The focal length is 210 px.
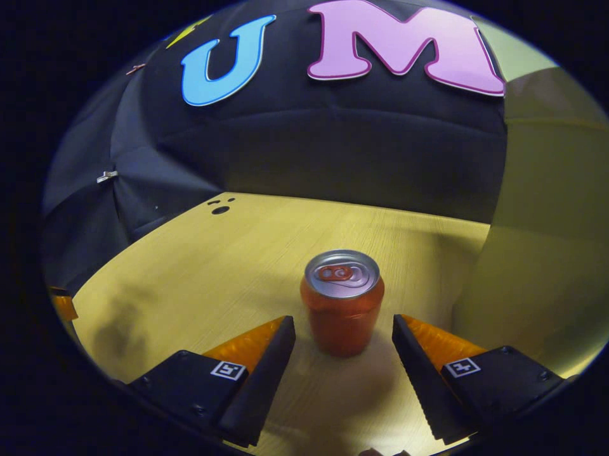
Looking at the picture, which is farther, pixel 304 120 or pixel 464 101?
pixel 304 120

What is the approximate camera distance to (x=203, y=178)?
0.713 meters

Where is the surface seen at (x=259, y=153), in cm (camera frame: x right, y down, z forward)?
(-13.1, -22.9, 52.0)

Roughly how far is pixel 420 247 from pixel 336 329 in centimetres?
27.2

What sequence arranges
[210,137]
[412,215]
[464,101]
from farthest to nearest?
[210,137]
[412,215]
[464,101]

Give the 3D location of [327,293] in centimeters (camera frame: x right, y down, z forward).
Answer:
(1.4, 5.0, 13.0)

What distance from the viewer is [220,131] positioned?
0.498 meters

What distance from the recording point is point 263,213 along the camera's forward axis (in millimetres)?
543

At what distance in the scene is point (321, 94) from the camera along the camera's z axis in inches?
13.07

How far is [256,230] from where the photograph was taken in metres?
0.464

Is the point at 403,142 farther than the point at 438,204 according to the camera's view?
No

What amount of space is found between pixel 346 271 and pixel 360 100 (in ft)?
1.196

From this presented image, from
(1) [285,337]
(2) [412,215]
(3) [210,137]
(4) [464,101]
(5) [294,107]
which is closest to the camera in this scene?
(1) [285,337]

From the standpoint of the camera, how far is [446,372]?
0.049m

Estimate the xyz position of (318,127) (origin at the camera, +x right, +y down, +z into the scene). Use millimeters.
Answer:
(20, -247, 395)

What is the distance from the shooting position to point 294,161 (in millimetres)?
496

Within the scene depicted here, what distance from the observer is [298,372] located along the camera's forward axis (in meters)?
0.165

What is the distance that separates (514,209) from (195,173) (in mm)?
877

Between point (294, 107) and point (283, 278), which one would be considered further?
point (294, 107)

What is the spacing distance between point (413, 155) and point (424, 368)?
1.342ft

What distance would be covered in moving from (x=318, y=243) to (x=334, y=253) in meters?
0.223

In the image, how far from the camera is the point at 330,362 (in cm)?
17.2

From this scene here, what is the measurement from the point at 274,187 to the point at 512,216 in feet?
1.928
